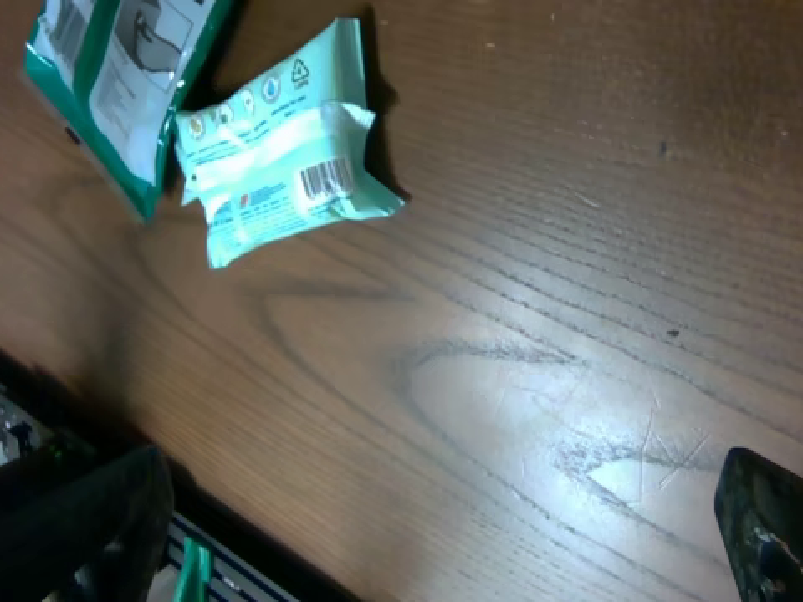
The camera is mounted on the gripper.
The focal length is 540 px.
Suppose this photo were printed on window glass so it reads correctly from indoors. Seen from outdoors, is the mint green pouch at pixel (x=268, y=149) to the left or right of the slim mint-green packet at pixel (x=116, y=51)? Left.
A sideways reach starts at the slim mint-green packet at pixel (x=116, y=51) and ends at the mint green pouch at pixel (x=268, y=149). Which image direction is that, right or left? Right.
